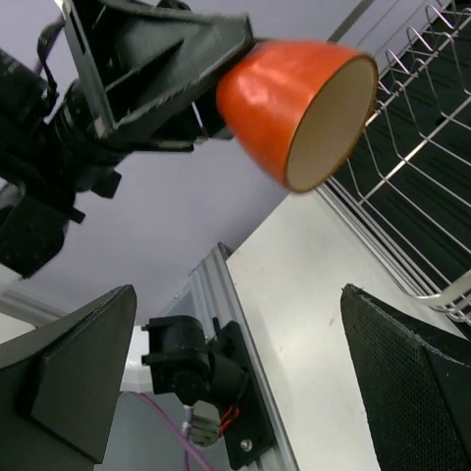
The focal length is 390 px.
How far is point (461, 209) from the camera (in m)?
0.358
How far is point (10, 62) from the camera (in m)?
0.238
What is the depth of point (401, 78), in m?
0.512
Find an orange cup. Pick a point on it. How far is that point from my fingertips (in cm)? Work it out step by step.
Where the fingertips would meet: at (235, 288), depth ≈ 14.9 cm
Orange cup: at (295, 102), depth ≈ 14.3 cm
Forward = object depth - fingertip depth = 14.3 - 14.9 = -0.6 cm
Right of the fingertips ≈ 2.2 cm
Down from the fingertips ≈ -6.9 cm
Total distance = √(forward² + right² + down²) = √((-0.6)² + 2.2² + (-6.9)²) = 7.3 cm
